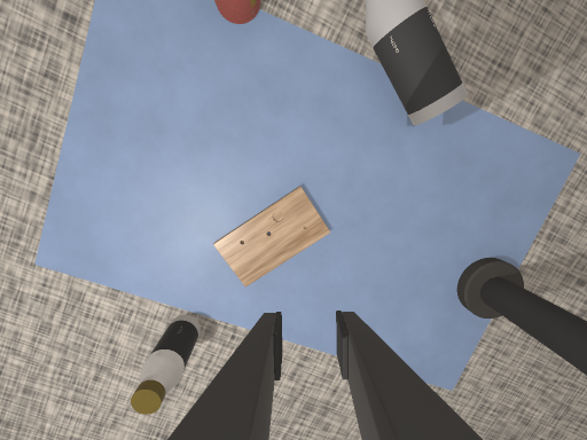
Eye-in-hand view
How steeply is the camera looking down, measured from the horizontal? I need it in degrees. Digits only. 78
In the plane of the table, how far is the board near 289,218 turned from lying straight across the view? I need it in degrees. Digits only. 33
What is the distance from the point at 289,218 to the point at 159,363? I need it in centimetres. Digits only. 22.7
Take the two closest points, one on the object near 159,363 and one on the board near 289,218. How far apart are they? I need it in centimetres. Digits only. 9.1
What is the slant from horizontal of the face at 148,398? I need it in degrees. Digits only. 0
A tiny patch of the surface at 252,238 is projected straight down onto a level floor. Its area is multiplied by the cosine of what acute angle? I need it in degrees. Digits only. 0
